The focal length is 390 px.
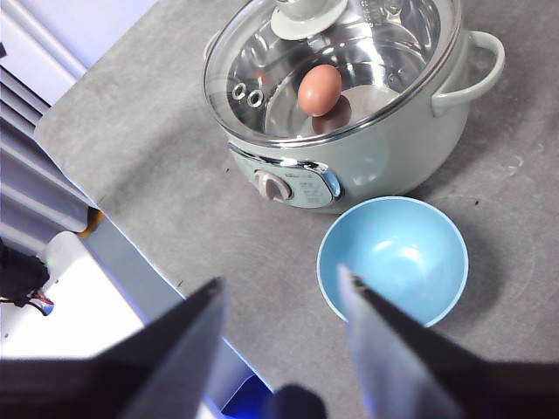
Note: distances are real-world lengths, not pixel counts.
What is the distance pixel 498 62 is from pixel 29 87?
147.7 cm

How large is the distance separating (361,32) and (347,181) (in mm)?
187

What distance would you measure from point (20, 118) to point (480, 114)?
57.31 inches

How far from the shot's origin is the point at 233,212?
0.480 m

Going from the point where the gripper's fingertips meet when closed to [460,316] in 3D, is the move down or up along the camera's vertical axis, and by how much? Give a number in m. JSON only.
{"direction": "down", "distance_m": 0.065}

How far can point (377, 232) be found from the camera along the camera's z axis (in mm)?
370

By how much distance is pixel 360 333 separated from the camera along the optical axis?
0.368 ft

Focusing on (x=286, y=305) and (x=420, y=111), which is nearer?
(x=420, y=111)

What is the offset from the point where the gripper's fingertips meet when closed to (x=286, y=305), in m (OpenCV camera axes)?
(0.001, 0.072, 0.261)

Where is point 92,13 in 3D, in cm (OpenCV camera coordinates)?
(-65.3, -65.6, 132.8)

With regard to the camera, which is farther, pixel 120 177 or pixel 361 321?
pixel 120 177

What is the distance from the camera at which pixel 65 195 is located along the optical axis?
1.592 meters

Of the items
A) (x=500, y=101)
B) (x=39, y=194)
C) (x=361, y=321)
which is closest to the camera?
(x=361, y=321)

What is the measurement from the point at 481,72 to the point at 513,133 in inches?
3.56

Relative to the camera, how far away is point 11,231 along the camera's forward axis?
56.25 inches

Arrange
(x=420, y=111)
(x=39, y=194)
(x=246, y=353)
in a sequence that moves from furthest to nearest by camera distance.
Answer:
1. (x=39, y=194)
2. (x=246, y=353)
3. (x=420, y=111)

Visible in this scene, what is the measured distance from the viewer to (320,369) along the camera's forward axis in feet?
1.161

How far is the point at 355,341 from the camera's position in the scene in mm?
116

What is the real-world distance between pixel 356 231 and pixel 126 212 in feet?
1.118

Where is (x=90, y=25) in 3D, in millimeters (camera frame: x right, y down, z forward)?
(-667, -622, 1345)

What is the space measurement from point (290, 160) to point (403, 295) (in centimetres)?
15.4

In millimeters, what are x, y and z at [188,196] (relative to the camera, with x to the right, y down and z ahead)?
(-130, -15, 522)

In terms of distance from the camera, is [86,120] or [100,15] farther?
[100,15]

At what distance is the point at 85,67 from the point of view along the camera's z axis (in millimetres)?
1405

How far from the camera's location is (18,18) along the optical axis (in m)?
1.197

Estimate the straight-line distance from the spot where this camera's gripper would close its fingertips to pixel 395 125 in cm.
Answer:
20.8

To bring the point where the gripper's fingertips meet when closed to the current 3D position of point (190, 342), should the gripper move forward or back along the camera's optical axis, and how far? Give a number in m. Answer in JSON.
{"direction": "back", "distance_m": 0.040}
